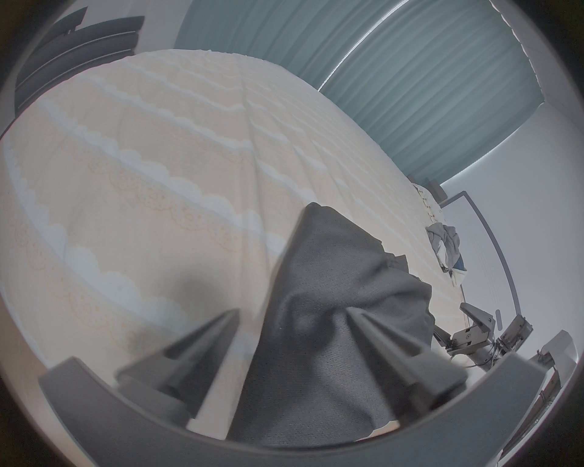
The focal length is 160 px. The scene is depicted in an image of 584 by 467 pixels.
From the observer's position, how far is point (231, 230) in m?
0.10

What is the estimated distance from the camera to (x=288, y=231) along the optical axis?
0.419ft

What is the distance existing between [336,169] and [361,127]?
4.810ft

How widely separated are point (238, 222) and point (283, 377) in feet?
0.33

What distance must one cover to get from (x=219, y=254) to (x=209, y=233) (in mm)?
15

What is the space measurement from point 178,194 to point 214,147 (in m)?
0.06

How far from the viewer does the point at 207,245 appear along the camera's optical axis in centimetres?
8.8

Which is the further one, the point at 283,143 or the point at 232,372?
the point at 283,143

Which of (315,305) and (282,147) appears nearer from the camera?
(315,305)

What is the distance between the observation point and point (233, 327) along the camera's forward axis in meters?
0.08

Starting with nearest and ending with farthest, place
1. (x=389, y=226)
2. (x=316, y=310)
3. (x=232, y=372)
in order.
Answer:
(x=232, y=372), (x=316, y=310), (x=389, y=226)

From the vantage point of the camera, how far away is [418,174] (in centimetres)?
145.9

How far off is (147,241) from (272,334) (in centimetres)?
8.8

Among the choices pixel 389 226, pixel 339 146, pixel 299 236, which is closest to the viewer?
pixel 299 236

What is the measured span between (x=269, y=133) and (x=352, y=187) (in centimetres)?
16.6

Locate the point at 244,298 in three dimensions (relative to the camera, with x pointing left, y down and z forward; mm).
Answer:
(28, 38, 86)

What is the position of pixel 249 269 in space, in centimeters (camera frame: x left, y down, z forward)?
(2.7, 2.2, 9.6)

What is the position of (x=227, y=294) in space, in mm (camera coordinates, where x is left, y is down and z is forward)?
(37, 34, 83)

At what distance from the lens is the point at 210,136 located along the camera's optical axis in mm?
127

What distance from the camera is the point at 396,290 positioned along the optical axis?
15.1 centimetres

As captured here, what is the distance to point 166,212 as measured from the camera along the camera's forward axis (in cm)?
8.1

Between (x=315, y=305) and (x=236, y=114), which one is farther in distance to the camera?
(x=236, y=114)

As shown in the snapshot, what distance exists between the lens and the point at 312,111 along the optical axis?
0.39m
